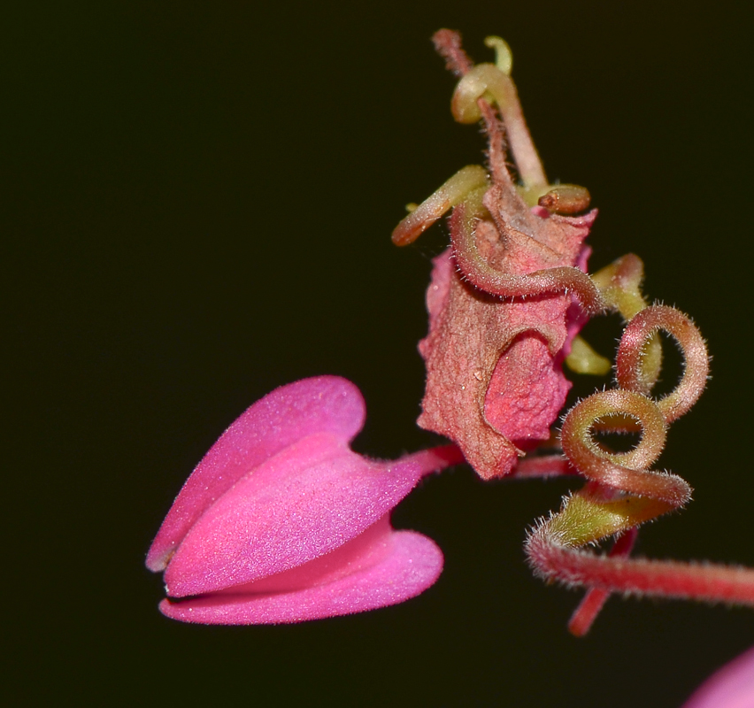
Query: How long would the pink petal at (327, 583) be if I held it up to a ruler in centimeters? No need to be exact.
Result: Around 1 cm.
